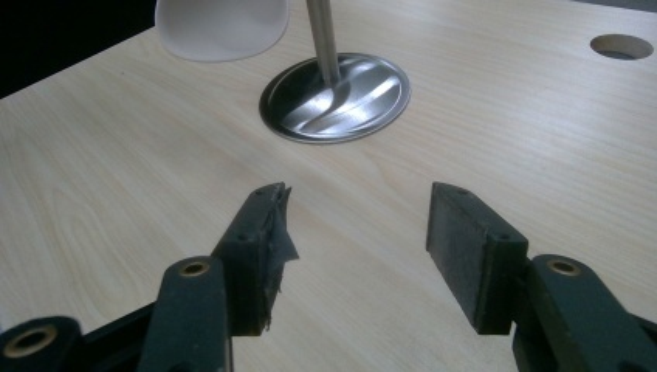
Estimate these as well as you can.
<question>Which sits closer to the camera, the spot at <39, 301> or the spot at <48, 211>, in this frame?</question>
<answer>spot at <39, 301></answer>
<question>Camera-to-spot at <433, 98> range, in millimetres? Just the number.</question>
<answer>307</answer>
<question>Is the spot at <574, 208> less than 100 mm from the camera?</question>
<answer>No.</answer>
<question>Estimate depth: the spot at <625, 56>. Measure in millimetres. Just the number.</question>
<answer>332</answer>
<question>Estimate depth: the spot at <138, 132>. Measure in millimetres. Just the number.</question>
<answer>331</answer>
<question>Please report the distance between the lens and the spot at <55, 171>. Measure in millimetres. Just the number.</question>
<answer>309</answer>
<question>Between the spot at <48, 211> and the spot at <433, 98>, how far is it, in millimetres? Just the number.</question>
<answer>343</answer>
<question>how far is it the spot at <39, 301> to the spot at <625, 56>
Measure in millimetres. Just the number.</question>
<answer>540</answer>
